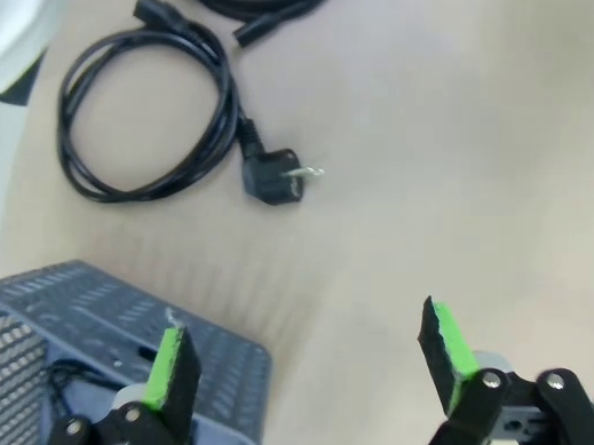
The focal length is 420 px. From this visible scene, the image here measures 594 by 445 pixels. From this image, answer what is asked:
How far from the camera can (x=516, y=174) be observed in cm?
28.9

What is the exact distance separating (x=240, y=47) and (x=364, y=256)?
0.183m

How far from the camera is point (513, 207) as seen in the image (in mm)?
293

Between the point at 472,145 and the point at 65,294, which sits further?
the point at 472,145

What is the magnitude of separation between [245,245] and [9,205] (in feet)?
0.769

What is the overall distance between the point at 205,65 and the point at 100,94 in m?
0.097

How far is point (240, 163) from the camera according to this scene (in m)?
0.304

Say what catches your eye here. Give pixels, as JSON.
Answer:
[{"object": "plugged cable", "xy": [270, 176]}]

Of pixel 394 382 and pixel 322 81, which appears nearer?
pixel 322 81

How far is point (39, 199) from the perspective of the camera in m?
0.321

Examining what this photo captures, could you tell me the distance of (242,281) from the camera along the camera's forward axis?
316 millimetres

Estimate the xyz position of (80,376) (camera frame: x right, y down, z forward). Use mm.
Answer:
(-195, 138, 320)

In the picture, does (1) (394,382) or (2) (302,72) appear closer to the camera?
(2) (302,72)

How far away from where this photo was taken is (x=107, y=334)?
233 millimetres

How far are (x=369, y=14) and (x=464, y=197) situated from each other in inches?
6.15

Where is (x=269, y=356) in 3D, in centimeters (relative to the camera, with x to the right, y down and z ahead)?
(-2.3, 10.7, 32.0)

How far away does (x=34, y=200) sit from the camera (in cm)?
32.2

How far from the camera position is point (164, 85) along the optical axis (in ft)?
0.984
